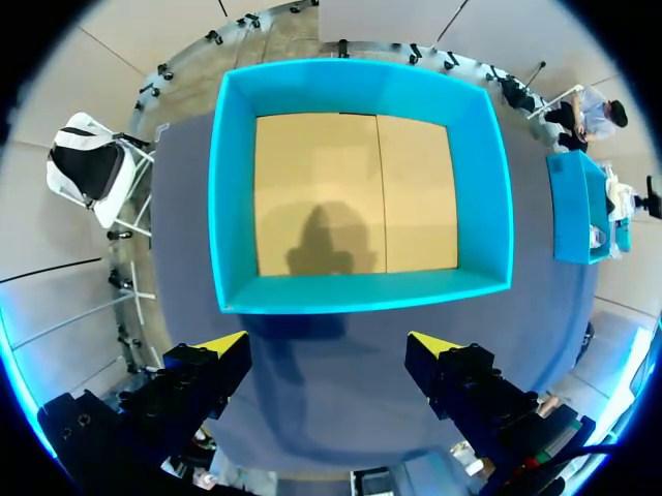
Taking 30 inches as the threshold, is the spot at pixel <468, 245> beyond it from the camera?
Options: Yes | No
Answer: No
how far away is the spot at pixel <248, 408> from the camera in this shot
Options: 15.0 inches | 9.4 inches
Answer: 15.0 inches
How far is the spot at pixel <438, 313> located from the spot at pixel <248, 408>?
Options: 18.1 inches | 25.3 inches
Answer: 18.1 inches
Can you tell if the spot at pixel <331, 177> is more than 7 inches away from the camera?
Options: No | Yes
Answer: Yes
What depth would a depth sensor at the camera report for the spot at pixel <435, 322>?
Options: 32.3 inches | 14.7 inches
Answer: 14.7 inches
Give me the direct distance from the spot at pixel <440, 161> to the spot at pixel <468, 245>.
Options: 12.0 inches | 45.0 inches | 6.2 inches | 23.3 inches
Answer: 6.2 inches
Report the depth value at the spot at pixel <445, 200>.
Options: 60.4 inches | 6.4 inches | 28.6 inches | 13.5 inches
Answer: 13.5 inches
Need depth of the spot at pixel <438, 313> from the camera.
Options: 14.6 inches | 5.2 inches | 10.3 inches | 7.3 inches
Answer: 14.6 inches
